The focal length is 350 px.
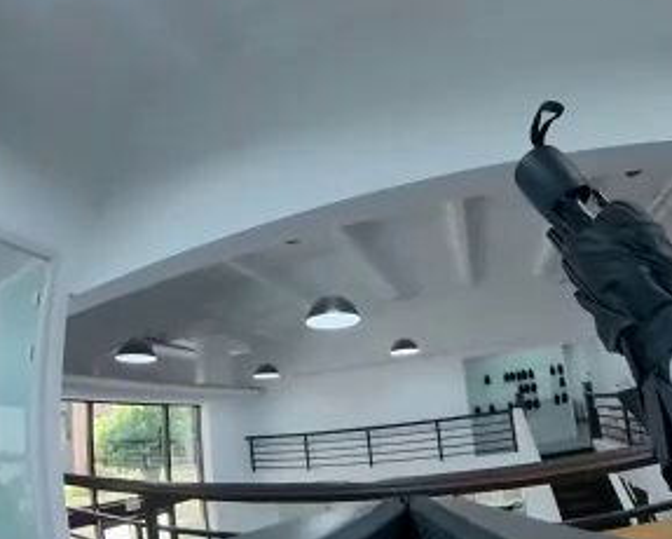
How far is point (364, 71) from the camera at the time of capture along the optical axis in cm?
172.9

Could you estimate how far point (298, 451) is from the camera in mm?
6791

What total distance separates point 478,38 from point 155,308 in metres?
5.29

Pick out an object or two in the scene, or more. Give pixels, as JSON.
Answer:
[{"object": "umbrella", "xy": [614, 265]}]

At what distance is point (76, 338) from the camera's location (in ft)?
13.30

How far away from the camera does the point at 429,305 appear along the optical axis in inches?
272.04

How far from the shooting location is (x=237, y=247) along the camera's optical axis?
1.78 meters

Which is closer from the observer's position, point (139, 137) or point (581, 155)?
point (581, 155)

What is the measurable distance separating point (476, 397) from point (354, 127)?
6734mm

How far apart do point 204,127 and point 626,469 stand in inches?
103.55

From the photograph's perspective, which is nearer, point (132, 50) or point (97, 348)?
point (132, 50)

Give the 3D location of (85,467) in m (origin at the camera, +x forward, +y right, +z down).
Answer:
(4.383, -3.933, 2.787)

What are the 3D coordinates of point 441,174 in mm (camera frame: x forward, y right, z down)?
(1361, 406, -385)

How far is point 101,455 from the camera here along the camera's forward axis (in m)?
4.78

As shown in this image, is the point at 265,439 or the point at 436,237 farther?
the point at 265,439

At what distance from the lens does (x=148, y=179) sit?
2164 millimetres

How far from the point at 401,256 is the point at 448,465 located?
4.07 metres

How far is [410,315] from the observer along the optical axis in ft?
22.84
